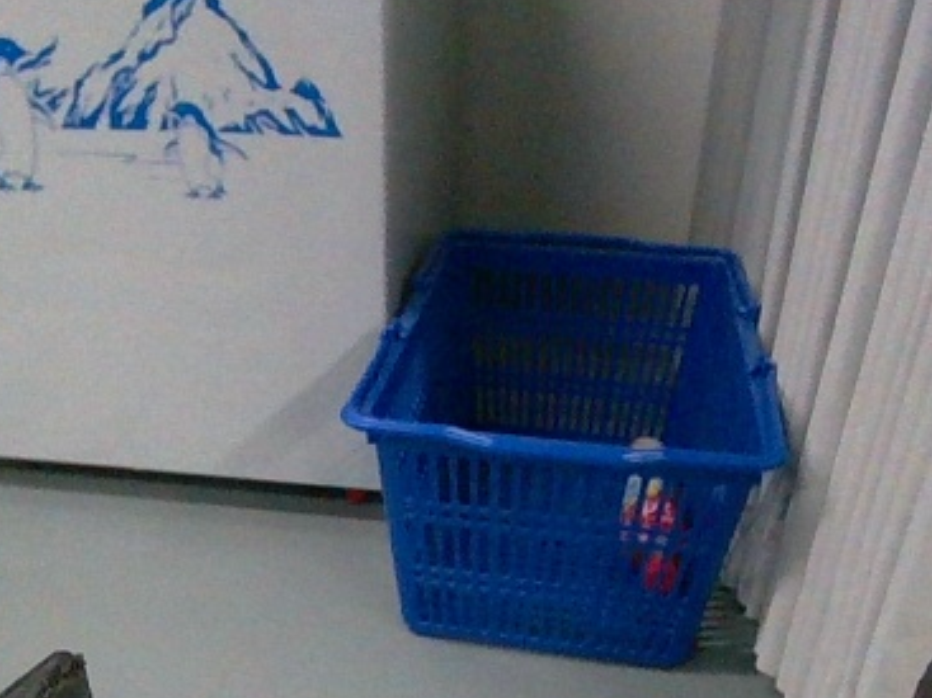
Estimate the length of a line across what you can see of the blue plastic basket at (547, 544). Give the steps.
True size ≈ 30.7 cm
Edge pixels: (350, 422), (769, 467)
Size in the image = √((769 − 350)² + (467 − 422)²) = 421 px
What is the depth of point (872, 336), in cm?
63.6
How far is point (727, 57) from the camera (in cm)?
103.9
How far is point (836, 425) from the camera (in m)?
0.703
